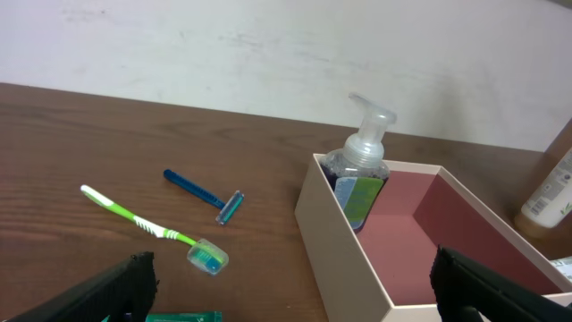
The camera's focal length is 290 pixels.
### Would the blue handle survive a crop that discards the right half of the image?
Yes.

### Pushing it toward the image centre, which direction does the blue handle go: left or right?
Right.

### If you read the photo like a line of Hebrew text, does the box @ x=372, y=292 come before or after the middle?
Before.

